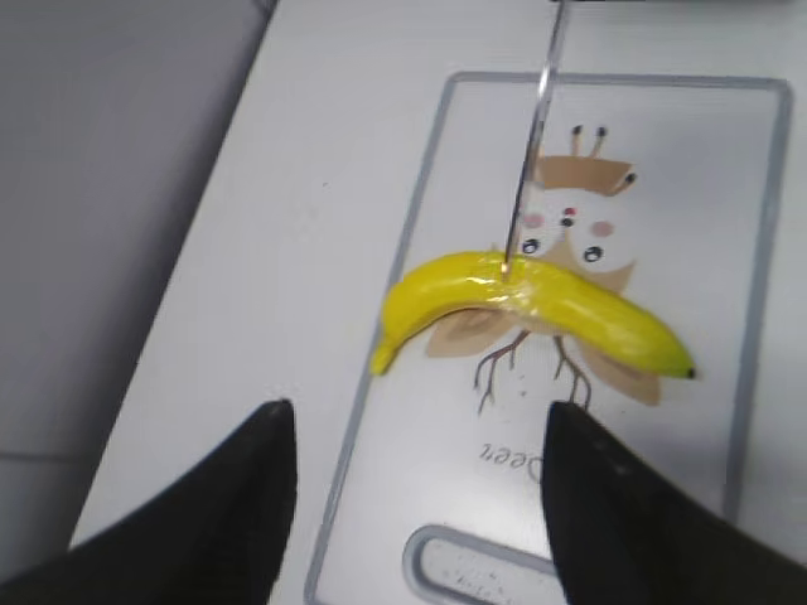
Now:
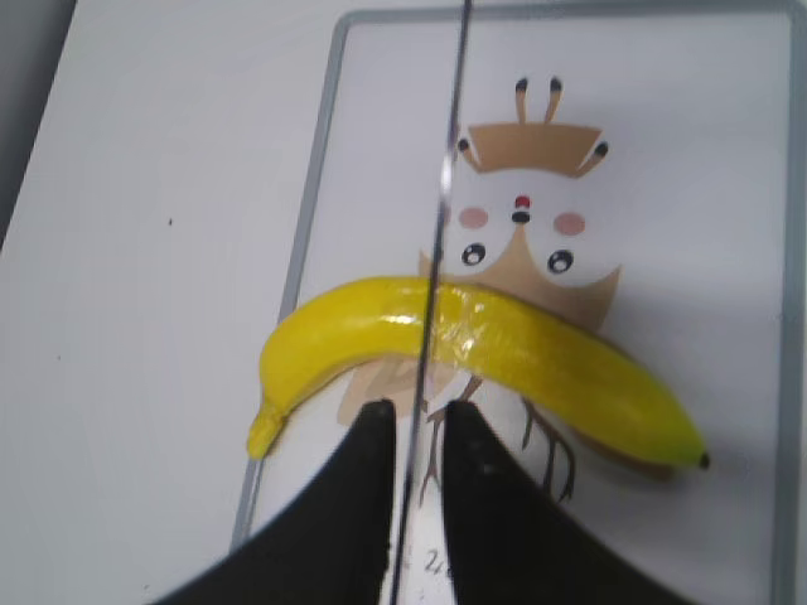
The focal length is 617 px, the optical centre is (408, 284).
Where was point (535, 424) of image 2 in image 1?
[565, 363]
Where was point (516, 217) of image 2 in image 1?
[564, 222]
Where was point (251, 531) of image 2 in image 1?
[361, 429]
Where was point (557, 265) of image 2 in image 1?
[590, 256]
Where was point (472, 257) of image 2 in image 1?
[528, 248]
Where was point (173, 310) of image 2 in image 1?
[316, 273]
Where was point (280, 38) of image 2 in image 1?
[406, 87]
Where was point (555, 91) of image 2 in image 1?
[601, 136]
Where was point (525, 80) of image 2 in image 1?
[579, 127]
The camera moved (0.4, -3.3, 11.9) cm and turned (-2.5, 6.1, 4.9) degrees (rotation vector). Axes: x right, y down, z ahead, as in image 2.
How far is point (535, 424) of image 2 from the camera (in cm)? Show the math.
In image 1: (565, 363)
Lens distortion: small
Corrected for the turn = (565, 363) rotated by (2.5, -6.1, -4.9) degrees = (501, 324)
Disparity in y = 324 - 424 = -100 px
Pixels from centre = 324 - 284 = 40 px
Depth = (focal length * move down - pixels from centre * move ahead) / disparity = (617 * (-3.3) - 40 * 11.9) / (-100) = (-2036.1 - 476) / (-100) = -2512.1 / (-100) = 25.1 cm
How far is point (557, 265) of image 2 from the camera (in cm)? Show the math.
In image 1: (590, 256)
Lens distortion: small
Corrected for the turn = (590, 256) rotated by (2.5, -6.1, -4.9) degrees = (517, 218)
Disparity in y = 218 - 265 = -47 px
Pixels from centre = 218 - 284 = -66 px
Depth = (focal length * move down - pixels from centre * move ahead) / disparity = (617 * (-3.3) - (-66) * 11.9) / (-47) = (-2036.1 - (-785.4)) / (-47) = -1250.7 / (-47) = 26.6 cm
